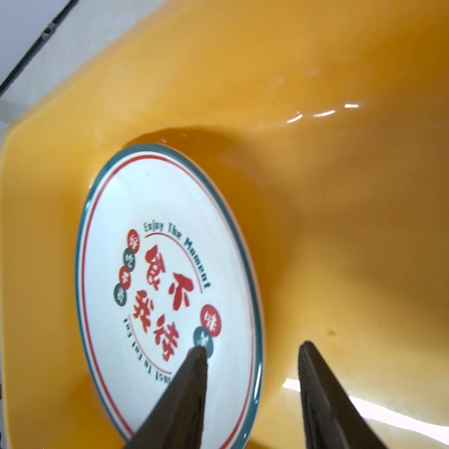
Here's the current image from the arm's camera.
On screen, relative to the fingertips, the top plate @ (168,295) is higher.
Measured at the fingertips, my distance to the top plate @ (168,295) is 10 cm.
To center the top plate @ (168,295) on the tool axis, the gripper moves 6 cm left and 4 cm down.
